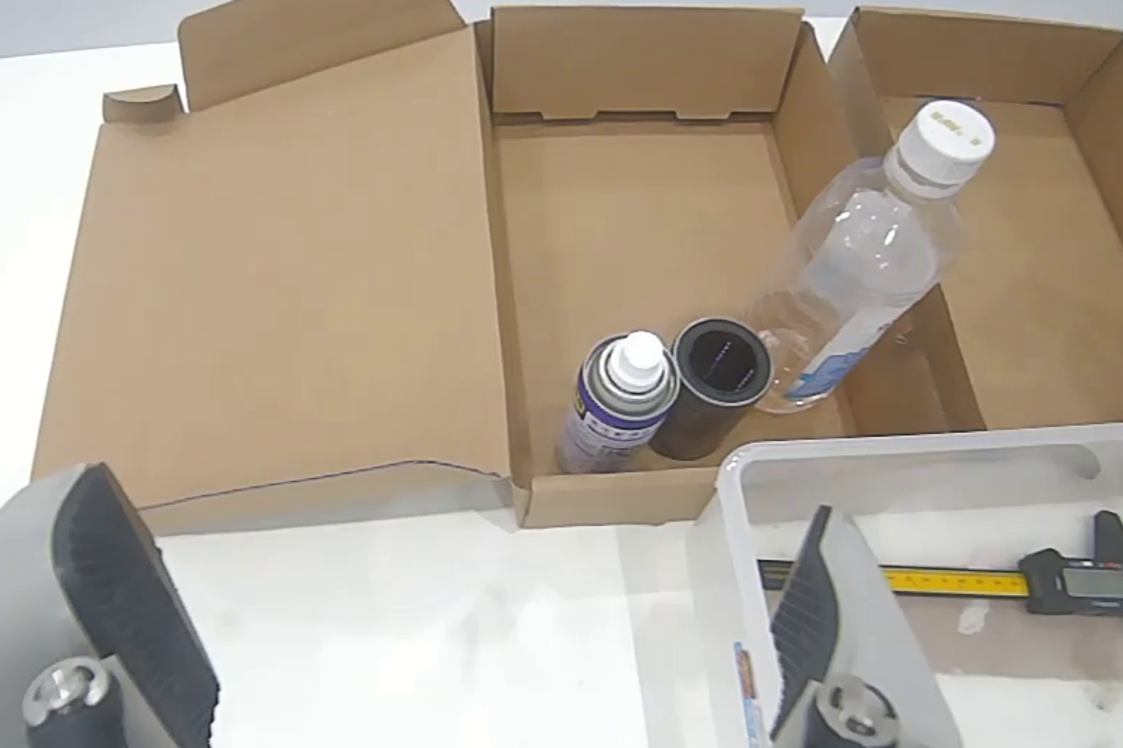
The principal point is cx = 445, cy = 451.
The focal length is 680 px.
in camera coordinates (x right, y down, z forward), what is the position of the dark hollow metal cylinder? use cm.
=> (12.9, -5.6, 34.0)
